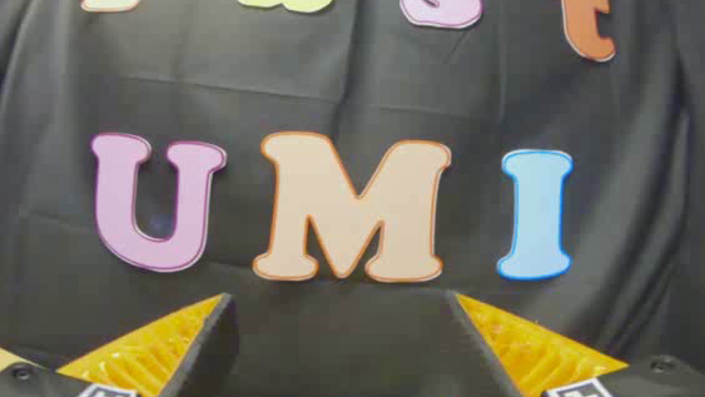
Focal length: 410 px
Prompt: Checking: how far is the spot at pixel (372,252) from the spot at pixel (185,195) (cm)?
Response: 36.4 cm

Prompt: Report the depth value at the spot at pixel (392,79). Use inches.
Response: 28.8 in

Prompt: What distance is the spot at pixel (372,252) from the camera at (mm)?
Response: 734 mm

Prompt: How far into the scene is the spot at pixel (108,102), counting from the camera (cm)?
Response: 71.4 cm

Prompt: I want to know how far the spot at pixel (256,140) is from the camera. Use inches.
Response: 28.8 in

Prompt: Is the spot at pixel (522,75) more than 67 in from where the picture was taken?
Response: No

